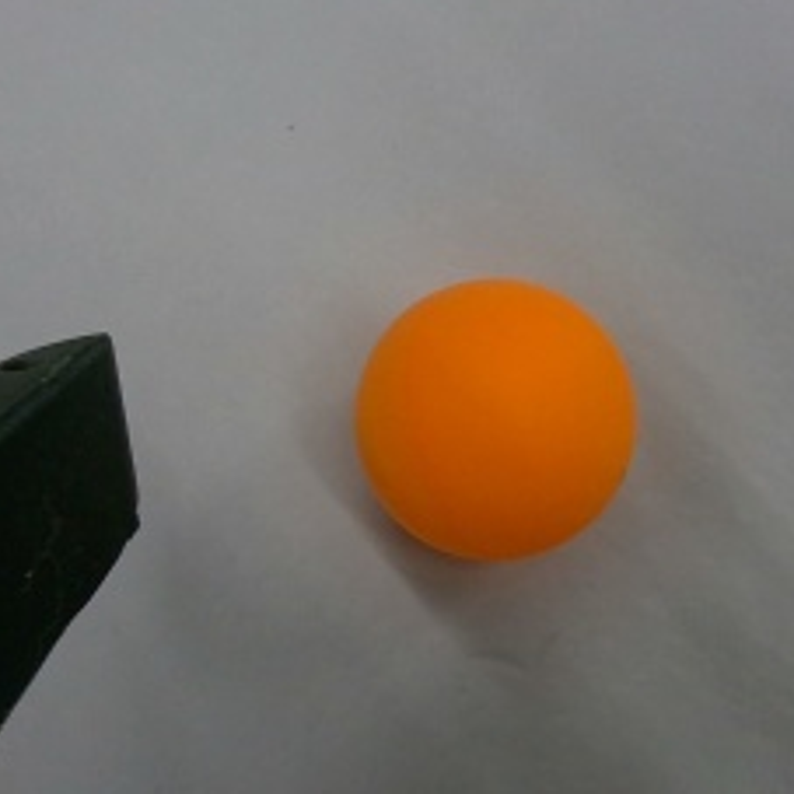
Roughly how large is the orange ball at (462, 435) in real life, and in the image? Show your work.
Physical size ≈ 3.9 cm
Edges: (369, 482), (619, 357)
Size in pixels = √((619 - 369)² + (482 - 357)²) = 280 px
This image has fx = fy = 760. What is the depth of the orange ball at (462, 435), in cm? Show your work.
Distance from the camera = focal length × physical size / size in pixels = 760 × 3.9 / 280 = 10.6 cm
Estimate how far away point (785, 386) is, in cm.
13.3
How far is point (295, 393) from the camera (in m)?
0.133
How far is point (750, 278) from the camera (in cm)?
13.7
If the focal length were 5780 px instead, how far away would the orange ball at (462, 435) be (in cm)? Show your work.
Distance from the camera = focal length × physical size / size in pixels = 5780 × 3.9 / 280 = 80.5 cm
